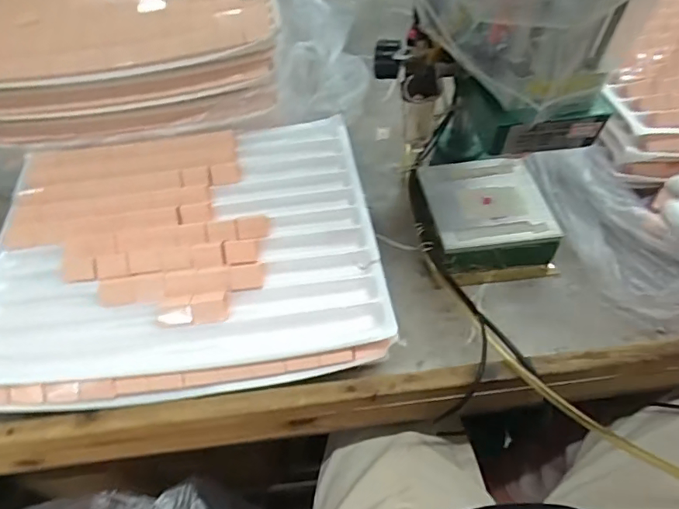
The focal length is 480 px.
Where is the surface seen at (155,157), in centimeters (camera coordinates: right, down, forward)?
(-21.4, -11.2, 54.5)

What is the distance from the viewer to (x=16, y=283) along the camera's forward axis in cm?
45.4

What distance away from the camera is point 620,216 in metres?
0.55

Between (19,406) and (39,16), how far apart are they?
0.44 meters

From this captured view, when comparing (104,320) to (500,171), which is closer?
(104,320)

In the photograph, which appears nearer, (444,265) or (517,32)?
(517,32)

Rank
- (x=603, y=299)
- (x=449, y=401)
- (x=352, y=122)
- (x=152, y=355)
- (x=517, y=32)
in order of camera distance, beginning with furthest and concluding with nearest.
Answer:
1. (x=352, y=122)
2. (x=603, y=299)
3. (x=449, y=401)
4. (x=152, y=355)
5. (x=517, y=32)

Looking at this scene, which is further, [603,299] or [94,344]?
[603,299]

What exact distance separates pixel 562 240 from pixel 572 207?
6.4 centimetres

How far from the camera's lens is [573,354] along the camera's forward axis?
1.499 ft

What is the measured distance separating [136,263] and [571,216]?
461mm

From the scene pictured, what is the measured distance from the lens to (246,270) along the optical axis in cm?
45.6

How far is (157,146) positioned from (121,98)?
0.218 feet

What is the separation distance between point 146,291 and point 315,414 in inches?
7.75

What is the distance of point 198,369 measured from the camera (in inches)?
16.49

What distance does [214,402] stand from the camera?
42.2 centimetres

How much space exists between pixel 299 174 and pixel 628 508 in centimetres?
47.0

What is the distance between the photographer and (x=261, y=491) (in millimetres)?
892

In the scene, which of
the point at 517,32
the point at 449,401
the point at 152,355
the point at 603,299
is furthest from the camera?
the point at 603,299

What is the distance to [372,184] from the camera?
2.021 ft

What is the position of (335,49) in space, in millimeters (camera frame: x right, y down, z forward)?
(-7, -316, 744)

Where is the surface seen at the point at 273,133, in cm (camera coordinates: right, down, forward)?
(-8.4, -15.3, 60.5)

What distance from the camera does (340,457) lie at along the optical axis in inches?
20.59
